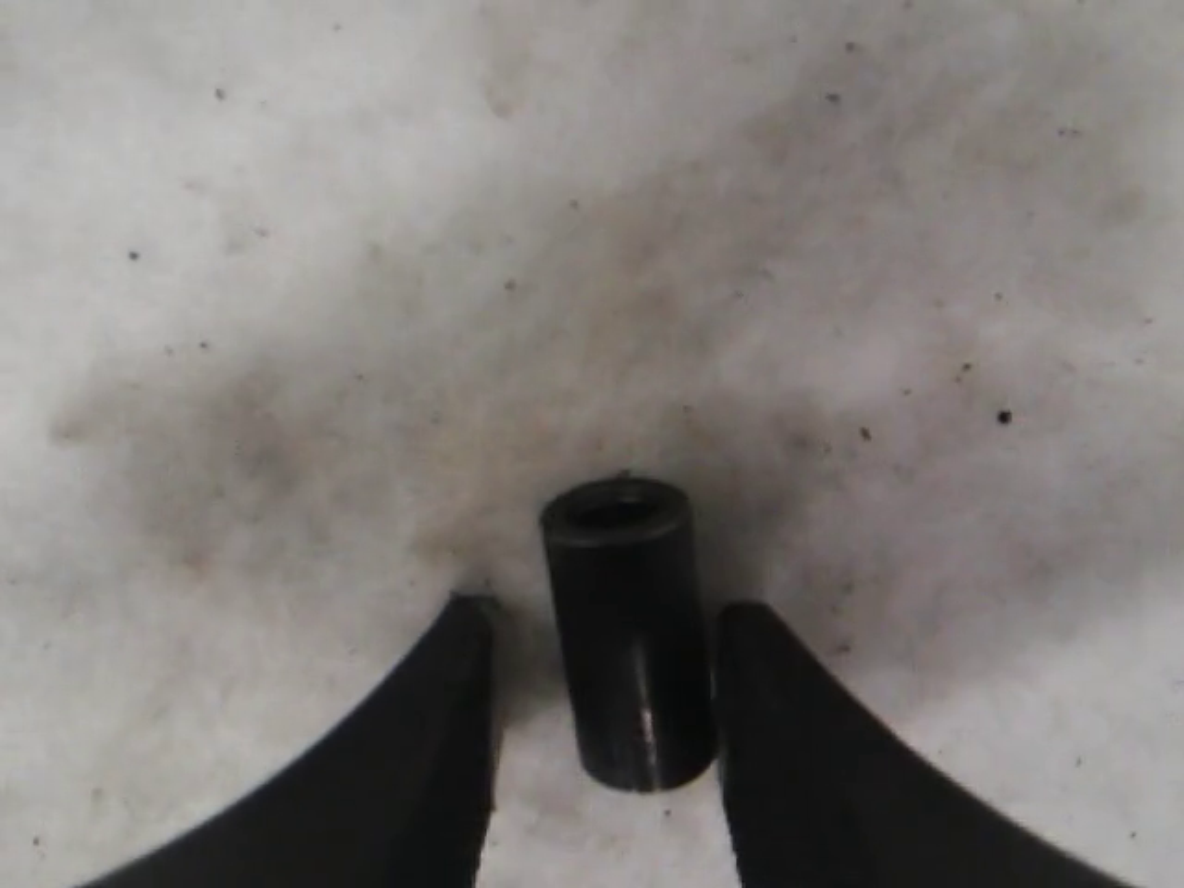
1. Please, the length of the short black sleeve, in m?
0.04
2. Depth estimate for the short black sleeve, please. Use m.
0.10
